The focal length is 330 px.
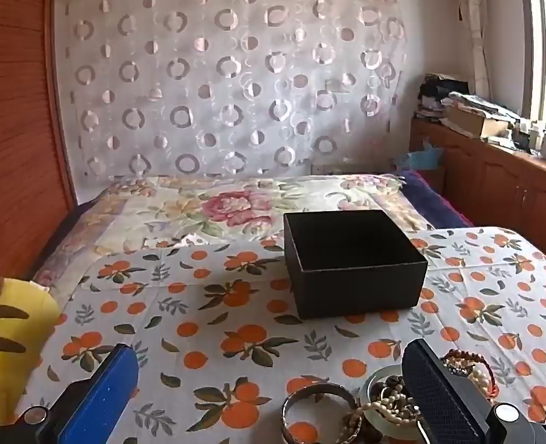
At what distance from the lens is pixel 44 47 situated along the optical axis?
0.889 metres

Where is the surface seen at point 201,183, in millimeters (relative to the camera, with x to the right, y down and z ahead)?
(-319, -174, 1460)

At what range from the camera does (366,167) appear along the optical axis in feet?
7.449

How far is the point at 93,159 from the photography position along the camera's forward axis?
2.014m

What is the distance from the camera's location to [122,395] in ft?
0.282

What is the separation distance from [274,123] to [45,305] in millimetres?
1887

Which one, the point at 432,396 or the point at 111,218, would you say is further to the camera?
the point at 111,218

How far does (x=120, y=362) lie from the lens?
0.294 feet

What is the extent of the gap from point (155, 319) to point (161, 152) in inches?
77.60

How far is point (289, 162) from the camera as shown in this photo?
2249 mm

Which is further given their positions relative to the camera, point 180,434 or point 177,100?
point 177,100

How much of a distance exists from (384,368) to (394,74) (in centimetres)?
227.3

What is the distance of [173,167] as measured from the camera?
7.037ft

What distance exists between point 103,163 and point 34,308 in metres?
1.866

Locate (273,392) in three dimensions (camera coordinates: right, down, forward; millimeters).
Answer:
(1, 131, 231)

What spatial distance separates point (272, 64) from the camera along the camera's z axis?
1953mm

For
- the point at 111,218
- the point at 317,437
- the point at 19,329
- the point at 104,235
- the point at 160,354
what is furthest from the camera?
the point at 111,218

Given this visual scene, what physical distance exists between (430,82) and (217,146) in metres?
1.555

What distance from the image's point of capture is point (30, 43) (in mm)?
798

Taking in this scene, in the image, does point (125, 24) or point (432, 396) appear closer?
point (432, 396)

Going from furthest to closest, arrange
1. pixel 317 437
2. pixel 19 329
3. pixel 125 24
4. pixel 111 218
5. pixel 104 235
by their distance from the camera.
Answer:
1. pixel 125 24
2. pixel 111 218
3. pixel 104 235
4. pixel 19 329
5. pixel 317 437

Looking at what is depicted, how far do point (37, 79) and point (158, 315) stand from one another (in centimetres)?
112.7

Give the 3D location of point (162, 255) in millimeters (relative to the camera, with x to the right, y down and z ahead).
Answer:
(-148, 43, 422)
